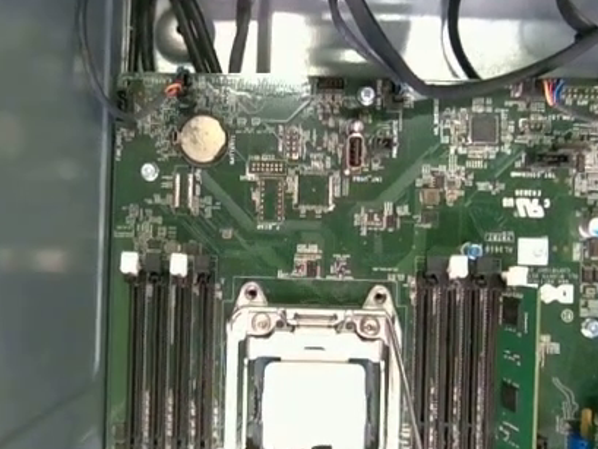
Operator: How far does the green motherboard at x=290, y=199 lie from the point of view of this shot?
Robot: Roughly 25.5 cm from the viewpoint.
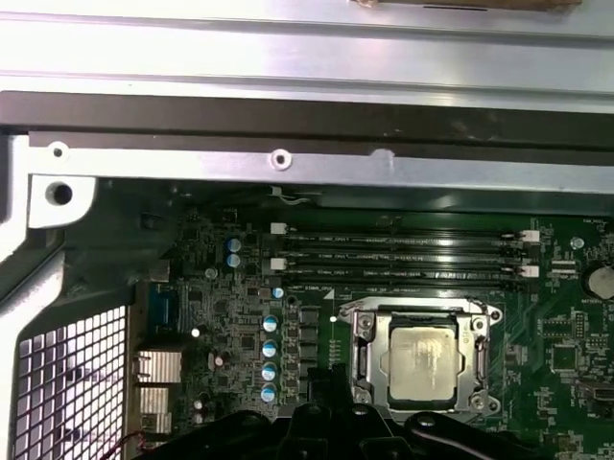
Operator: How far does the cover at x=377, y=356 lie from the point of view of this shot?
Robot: Roughly 22.5 cm from the viewpoint.
